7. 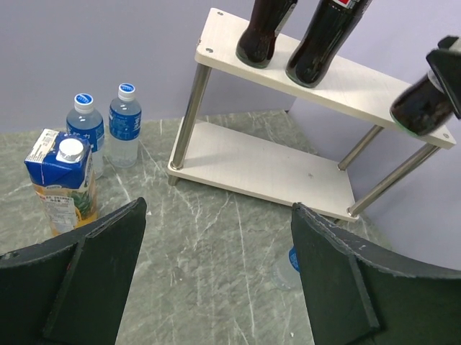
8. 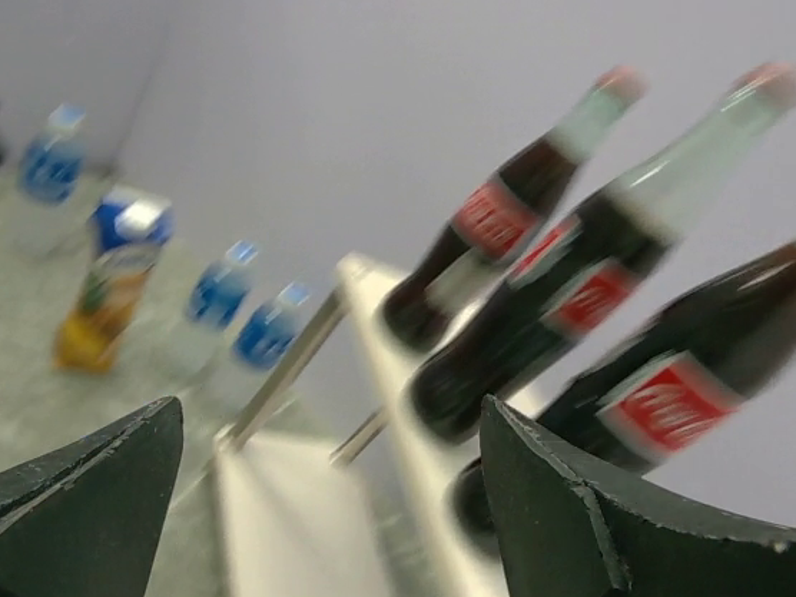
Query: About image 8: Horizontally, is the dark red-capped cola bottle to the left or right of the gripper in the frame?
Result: Right.
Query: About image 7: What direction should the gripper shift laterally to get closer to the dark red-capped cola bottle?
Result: Right.
